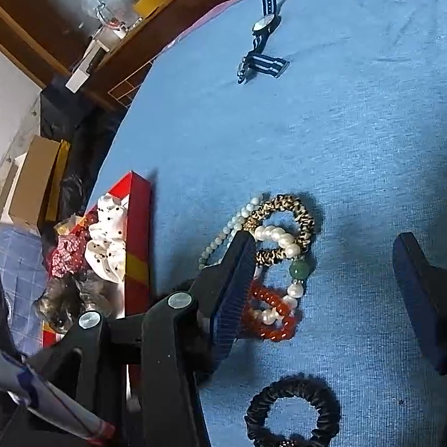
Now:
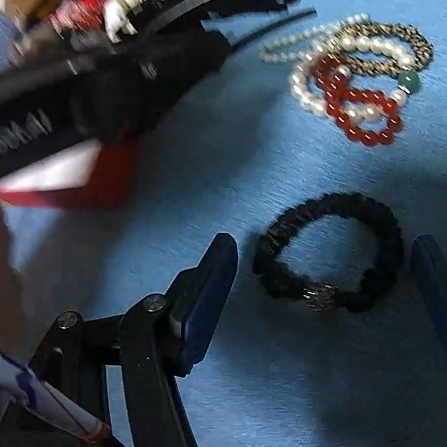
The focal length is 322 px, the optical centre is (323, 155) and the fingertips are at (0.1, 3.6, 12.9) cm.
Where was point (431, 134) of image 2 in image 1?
[331, 305]
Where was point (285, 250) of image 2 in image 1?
[263, 423]
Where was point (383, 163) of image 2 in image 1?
[299, 347]
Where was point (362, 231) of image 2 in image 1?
[302, 403]
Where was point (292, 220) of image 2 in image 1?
[258, 405]
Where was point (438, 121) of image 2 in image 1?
[335, 289]
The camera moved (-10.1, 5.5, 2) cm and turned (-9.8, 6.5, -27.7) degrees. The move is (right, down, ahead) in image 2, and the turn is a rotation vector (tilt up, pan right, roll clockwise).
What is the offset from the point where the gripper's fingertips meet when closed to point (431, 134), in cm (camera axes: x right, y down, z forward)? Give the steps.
Match in image 1: (331, 305)
Lens distortion: significant, but it mostly cancels in the depth
With the camera's turn undone = (331, 305) rotated by (9.8, -6.5, 27.7) degrees = (241, 225)
Disparity in x = 241 − 431 = -190 px
Pixels from centre = 241 − 323 = -82 px
Depth = (focal length × move right − pixels from centre × move ahead) ÷ disparity = (322 × (-10.1) − (-82) × 2) ÷ (-190) = (-3252.2 − (-164)) ÷ (-190) = -3088.2 ÷ (-190) = 16.3 cm
Right of the camera ≈ 5.7 cm
Down from the camera ≈ -1.1 cm
From the fingertips = (right, down, depth) − fingertips = (5.7, -1.1, 16.3) − (0.1, 3.6, 12.9) = (5.6, -4.7, 3.4) cm
If I closed now, would that point be between the fingertips? no
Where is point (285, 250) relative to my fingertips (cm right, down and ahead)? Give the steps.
Match in image 1: (263, 423)
Lens distortion: too large to triangulate
Estimated depth ≈ 13.3 cm
Right of the camera ≈ -1.6 cm
Down from the camera ≈ 4.1 cm
From the fingertips = (right, down, depth) − fingertips = (-1.6, 4.1, 13.3) − (0.1, 3.6, 12.9) = (-1.7, 0.5, 0.4) cm
If I closed now, would that point be between the fingertips? yes
